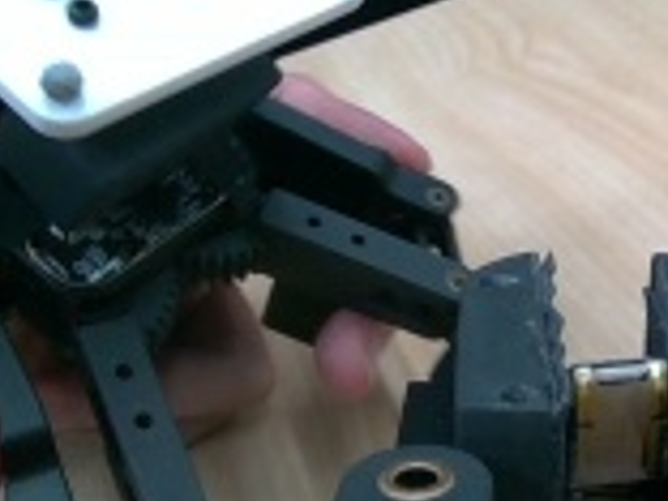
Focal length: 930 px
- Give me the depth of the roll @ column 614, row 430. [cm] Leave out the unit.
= 8.5
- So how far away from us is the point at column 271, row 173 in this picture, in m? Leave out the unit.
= 0.220
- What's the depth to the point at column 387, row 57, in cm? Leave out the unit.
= 44.6
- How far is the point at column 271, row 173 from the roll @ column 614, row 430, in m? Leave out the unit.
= 0.146
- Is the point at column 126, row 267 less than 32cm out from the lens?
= Yes
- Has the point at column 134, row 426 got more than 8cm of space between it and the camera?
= Yes
